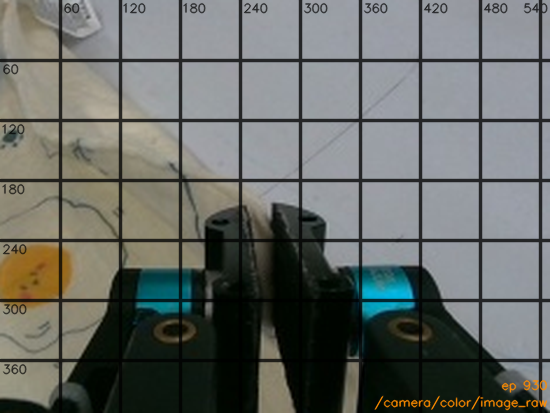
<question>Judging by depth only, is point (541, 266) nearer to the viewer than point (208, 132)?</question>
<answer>yes</answer>
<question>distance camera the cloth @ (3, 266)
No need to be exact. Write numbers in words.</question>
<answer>twenty-two centimetres</answer>
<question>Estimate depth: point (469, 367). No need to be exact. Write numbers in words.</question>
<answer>six centimetres</answer>
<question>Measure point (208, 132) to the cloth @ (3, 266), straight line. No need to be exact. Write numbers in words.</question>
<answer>twelve centimetres</answer>
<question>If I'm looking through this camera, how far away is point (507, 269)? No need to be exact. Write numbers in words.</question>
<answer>nineteen centimetres</answer>
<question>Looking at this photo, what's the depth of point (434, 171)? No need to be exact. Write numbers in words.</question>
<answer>twenty-two centimetres</answer>
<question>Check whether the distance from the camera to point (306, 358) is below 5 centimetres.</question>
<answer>no</answer>
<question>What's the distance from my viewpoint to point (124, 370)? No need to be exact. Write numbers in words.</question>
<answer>six centimetres</answer>
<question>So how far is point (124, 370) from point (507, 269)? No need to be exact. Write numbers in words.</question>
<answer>sixteen centimetres</answer>
